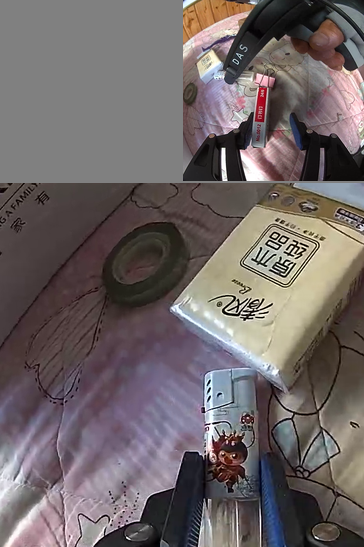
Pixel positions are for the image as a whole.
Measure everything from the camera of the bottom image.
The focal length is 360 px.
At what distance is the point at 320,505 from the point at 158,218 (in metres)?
0.171

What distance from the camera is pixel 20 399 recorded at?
193 mm

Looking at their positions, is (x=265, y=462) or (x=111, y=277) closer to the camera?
(x=265, y=462)

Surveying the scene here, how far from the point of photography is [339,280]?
111 millimetres

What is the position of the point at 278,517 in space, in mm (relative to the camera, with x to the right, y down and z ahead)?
(23, 39, 83)

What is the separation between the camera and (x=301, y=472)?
0.116m

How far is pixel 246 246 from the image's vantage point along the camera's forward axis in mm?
131

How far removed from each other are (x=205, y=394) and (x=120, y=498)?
0.058 metres

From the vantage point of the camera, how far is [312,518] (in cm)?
8.4

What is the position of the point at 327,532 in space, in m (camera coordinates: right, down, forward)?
(0.033, 0.040, 0.073)

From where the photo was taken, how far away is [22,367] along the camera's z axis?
7.97 inches

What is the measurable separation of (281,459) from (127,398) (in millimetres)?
73

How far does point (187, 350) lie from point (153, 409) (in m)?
0.029

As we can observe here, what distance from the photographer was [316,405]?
12.2cm

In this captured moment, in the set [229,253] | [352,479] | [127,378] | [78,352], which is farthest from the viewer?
[78,352]

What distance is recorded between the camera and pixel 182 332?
159mm

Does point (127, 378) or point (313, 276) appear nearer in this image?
point (313, 276)

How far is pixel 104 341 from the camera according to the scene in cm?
17.8

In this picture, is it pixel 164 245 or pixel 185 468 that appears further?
pixel 164 245

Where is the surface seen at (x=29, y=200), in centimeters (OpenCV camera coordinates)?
(-8.9, -9.2, 17.7)

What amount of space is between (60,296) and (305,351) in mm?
156

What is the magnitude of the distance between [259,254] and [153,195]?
115 millimetres

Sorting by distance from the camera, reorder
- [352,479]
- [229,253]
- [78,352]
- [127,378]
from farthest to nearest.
[78,352] → [127,378] → [229,253] → [352,479]
